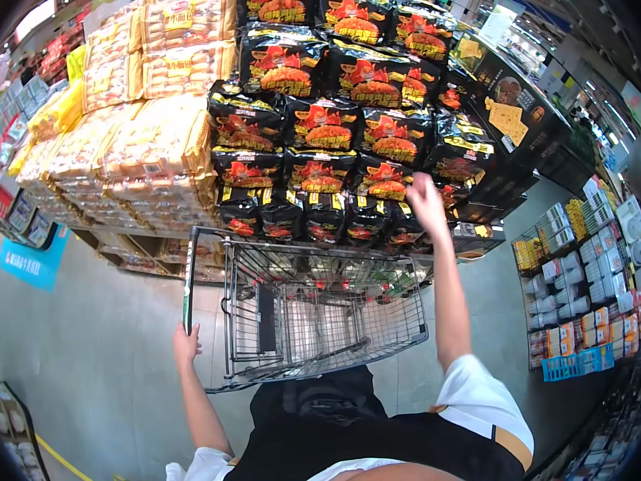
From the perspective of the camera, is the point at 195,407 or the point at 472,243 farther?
the point at 472,243

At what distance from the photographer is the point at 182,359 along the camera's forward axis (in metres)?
0.472

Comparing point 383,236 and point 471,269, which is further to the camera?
point 471,269

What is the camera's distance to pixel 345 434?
0.893 ft

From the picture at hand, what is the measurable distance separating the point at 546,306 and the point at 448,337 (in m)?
2.331

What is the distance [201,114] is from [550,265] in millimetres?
2736

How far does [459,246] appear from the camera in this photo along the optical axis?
2.897 ft

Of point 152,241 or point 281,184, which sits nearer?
point 281,184

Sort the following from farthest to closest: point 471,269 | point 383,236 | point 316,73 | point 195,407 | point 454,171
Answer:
point 471,269, point 383,236, point 454,171, point 316,73, point 195,407

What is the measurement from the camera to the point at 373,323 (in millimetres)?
1174

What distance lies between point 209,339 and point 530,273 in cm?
286.3

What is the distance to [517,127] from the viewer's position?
1.569ft

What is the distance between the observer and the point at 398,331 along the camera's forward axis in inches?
40.26

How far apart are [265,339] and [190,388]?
1.513 feet

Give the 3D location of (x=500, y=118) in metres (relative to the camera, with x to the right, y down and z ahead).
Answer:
(0.549, -0.372, 0.536)

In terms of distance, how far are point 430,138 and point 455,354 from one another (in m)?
0.507

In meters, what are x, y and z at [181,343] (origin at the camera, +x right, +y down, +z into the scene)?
(-0.348, 0.259, 0.511)

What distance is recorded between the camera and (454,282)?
16.83 inches

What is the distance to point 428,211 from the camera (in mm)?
488

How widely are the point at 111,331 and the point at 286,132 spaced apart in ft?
5.491

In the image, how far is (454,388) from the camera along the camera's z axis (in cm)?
29.2

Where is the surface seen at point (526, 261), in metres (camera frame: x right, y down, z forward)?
(2.135, 0.214, 1.899)

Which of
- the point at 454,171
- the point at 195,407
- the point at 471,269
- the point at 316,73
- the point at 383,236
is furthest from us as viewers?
the point at 471,269
